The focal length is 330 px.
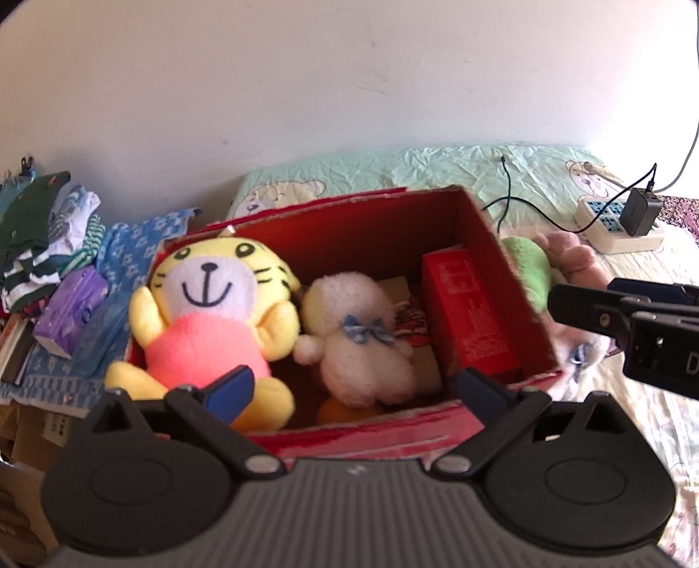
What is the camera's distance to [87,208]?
0.474 metres

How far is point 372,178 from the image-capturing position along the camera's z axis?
0.530 m

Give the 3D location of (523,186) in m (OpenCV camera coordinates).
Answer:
(0.278, -0.178, 0.487)

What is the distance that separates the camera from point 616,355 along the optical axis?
0.934 ft

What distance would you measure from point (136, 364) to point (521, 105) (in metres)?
0.722

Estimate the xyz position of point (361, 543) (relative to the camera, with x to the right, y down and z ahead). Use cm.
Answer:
(0.0, 4.0, 4.0)

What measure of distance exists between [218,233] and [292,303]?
0.310 ft

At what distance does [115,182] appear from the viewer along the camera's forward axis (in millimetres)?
567

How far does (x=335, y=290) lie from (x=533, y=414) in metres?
0.196

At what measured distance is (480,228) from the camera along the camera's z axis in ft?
0.835

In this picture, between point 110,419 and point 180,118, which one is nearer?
point 110,419

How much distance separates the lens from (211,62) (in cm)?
42.1

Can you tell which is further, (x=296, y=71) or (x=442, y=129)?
(x=442, y=129)

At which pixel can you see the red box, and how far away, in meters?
(393,437), 0.183 meters

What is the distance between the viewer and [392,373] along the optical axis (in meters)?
0.236

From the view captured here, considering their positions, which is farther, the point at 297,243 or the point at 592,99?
the point at 592,99

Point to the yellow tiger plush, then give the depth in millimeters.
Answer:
[209,315], 213 millimeters

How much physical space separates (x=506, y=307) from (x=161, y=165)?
0.689 metres

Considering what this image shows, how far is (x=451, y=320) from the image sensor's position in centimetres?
24.6
